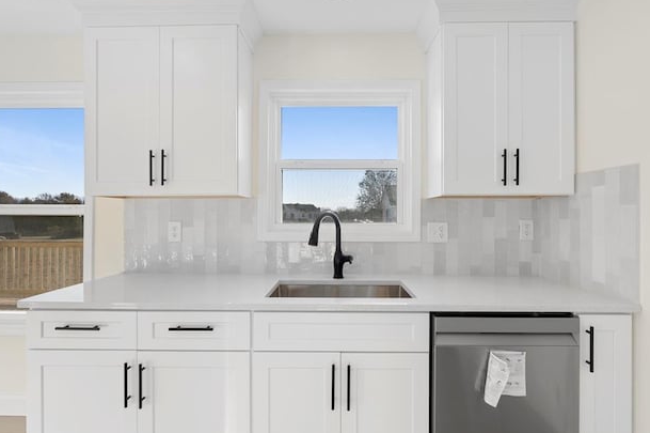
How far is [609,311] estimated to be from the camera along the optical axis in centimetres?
151

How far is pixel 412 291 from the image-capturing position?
5.92 feet

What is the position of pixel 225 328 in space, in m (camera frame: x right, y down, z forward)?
(-0.41, 0.46, 1.58)

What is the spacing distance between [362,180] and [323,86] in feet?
1.98

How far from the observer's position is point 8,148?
8.34ft

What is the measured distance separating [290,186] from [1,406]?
7.55 feet

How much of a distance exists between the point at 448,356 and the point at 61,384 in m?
1.58

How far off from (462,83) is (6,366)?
321 centimetres

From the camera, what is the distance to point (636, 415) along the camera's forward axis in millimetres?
1518

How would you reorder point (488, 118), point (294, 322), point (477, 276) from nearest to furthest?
point (294, 322) < point (488, 118) < point (477, 276)

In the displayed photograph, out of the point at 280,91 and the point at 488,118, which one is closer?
the point at 488,118

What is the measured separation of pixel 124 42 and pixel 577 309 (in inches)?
94.6

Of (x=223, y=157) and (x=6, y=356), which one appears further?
(x=6, y=356)

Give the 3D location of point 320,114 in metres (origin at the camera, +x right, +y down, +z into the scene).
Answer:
(-0.03, -0.63, 2.37)

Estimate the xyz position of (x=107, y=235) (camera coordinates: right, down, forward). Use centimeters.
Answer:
(-133, 12, 236)

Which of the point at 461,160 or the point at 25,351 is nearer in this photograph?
the point at 461,160

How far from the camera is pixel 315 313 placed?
157 cm

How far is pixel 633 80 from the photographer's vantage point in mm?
1469

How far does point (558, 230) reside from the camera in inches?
79.2

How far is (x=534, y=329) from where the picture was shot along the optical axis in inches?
59.5

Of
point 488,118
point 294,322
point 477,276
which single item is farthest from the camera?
point 477,276

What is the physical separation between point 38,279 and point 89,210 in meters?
0.66

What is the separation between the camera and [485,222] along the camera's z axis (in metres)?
2.24
